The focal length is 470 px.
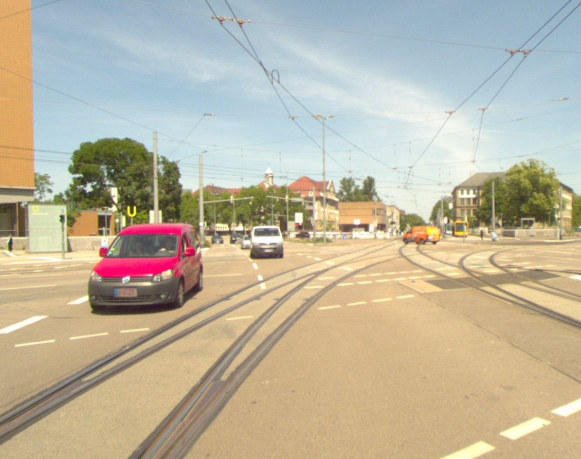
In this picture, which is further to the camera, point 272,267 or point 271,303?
point 272,267

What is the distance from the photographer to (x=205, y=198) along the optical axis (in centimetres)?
6475

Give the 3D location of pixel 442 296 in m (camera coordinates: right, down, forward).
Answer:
(3.74, 1.63, 10.96)

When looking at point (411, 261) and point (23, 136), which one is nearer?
point (411, 261)

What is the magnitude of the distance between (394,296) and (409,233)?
4278 centimetres

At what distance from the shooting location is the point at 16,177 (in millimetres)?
63033

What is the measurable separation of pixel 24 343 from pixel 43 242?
37403 mm

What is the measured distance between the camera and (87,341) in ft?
25.5

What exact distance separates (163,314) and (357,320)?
4.07 meters

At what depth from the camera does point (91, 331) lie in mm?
8576

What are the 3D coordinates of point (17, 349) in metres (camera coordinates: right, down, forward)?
(-4.09, 1.84, 7.56)

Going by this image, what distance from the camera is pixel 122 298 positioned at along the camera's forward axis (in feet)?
30.5

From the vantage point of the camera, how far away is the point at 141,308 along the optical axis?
9.35 metres

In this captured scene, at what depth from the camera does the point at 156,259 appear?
12.3 meters

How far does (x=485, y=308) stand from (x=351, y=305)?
285 centimetres

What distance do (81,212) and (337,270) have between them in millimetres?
57498

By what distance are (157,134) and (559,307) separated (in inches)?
1483

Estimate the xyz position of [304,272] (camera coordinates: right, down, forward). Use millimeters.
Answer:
(701, 1759, 19039)

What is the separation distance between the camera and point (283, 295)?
40.5 ft

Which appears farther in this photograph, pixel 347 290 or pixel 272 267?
pixel 272 267

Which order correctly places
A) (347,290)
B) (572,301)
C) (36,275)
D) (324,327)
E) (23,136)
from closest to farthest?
(324,327)
(572,301)
(347,290)
(36,275)
(23,136)

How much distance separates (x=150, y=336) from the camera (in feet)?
26.5

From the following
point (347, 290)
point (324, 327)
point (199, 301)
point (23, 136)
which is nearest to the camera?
point (324, 327)
